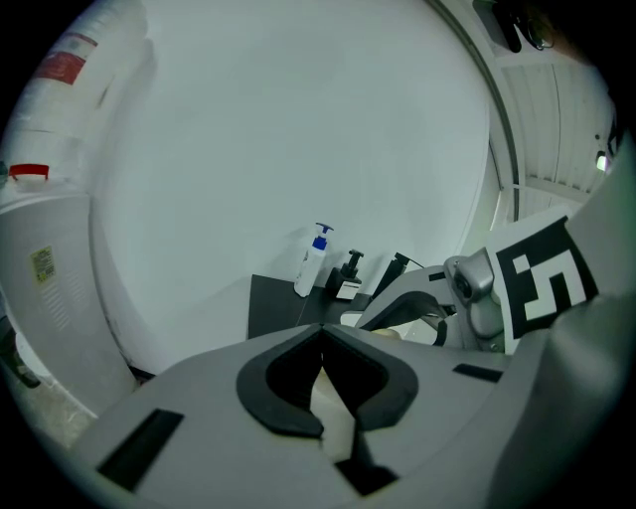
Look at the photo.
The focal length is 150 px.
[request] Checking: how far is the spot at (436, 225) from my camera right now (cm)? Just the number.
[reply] 53.5
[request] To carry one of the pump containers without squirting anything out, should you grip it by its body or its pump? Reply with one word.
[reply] Body
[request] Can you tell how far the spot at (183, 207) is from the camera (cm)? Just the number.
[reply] 24.6
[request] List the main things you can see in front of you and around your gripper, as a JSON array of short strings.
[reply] ["white pump bottle with blue top", "black pump bottle", "black container", "dark surface", "white wall", "black and white square marker", "grey and black gripper parts"]
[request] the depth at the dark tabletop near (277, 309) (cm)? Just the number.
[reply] 26.1
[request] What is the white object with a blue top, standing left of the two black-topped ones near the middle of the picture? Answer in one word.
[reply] Bottle
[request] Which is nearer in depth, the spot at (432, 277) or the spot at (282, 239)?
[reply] spot at (432, 277)
